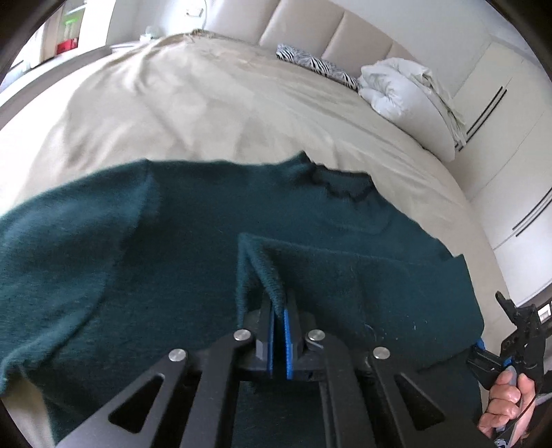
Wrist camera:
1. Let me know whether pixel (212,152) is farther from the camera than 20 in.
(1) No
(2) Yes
(1) No
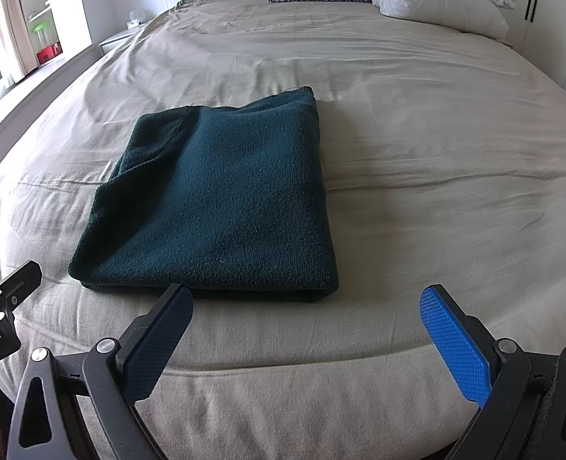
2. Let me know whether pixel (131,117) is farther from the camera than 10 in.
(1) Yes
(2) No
(1) Yes
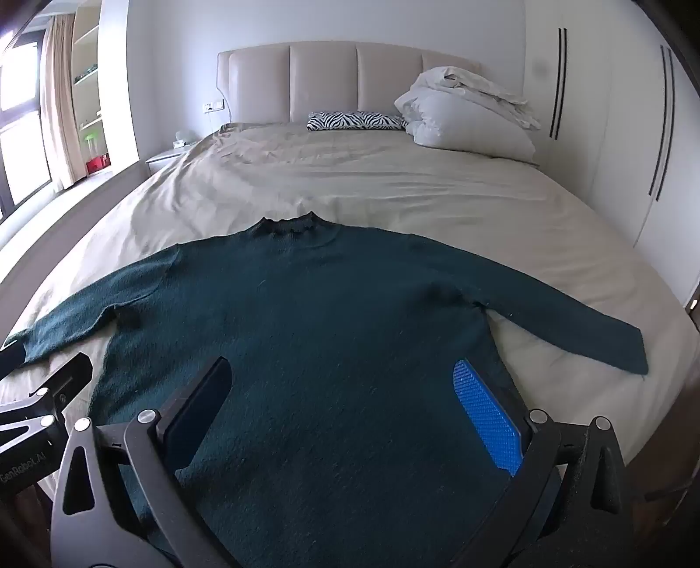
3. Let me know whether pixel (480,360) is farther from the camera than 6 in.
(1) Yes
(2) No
(1) Yes
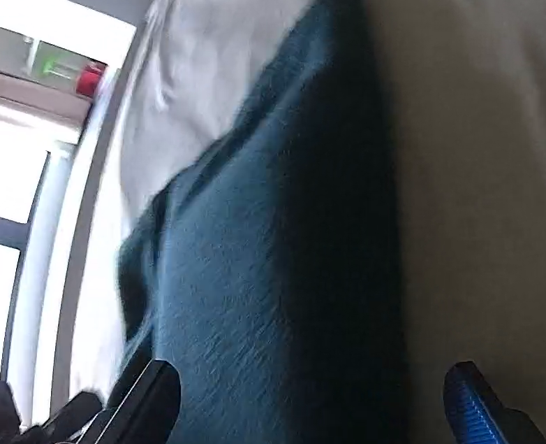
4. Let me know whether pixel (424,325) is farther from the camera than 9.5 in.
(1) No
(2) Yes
(1) No
